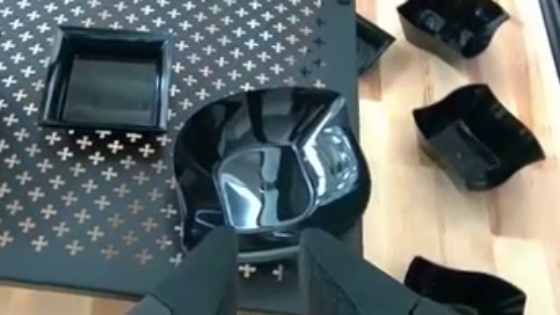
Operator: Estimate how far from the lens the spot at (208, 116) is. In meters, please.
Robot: 0.253 m.
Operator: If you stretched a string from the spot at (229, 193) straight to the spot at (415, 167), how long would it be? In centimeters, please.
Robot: 26.9 cm.
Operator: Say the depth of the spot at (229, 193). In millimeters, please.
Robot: 244 mm.
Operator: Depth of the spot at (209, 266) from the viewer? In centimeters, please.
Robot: 8.3 cm.
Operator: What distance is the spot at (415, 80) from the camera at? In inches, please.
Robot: 20.7 in.
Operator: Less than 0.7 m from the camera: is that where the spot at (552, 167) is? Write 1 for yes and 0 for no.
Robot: 1
